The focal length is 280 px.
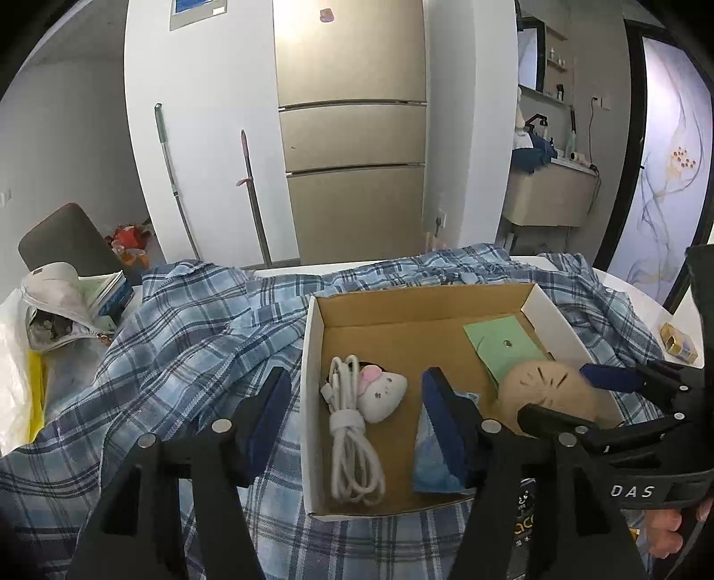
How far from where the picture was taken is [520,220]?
49.57 inches

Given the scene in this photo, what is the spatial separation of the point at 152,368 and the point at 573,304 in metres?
0.47

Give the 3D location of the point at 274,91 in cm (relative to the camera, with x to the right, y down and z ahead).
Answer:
(-40.6, -103.3, 101.4)

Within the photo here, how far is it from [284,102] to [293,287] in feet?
2.56

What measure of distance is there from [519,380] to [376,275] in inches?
7.82

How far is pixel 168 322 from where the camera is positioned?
23.9 centimetres

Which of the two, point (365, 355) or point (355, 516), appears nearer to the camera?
point (355, 516)

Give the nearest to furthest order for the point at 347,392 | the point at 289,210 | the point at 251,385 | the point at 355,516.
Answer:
the point at 355,516 → the point at 347,392 → the point at 251,385 → the point at 289,210

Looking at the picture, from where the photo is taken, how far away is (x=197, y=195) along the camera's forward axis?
4.176 ft

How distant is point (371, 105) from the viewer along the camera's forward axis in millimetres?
767

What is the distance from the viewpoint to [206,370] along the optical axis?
206 mm

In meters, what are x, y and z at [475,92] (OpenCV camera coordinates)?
(0.497, -0.873, 0.818)

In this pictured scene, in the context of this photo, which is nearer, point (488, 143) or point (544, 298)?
point (544, 298)

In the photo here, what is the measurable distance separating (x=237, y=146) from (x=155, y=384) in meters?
1.38

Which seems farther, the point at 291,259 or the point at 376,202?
the point at 291,259

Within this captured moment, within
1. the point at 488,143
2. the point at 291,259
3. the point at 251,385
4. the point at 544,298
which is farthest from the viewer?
the point at 291,259

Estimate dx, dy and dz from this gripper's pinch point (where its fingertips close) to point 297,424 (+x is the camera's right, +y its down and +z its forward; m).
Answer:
(-0.045, 0.060, 0.062)

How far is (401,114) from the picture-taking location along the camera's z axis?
2.628 feet

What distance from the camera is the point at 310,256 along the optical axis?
1.12 m

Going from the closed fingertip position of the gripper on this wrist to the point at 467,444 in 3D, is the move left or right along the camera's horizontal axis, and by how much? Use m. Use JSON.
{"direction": "right", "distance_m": 0.032}

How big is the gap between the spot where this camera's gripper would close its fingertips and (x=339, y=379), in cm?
7.5

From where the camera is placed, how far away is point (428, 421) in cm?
17.1

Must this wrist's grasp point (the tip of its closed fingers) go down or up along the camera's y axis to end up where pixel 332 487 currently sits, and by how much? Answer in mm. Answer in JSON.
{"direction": "down", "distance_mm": 79}

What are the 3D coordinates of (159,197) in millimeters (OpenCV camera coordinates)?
(-1143, -599, 1206)

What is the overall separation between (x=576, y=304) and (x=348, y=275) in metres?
0.29

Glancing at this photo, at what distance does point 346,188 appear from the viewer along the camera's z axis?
3.143 feet

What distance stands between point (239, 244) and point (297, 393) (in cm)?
153.0
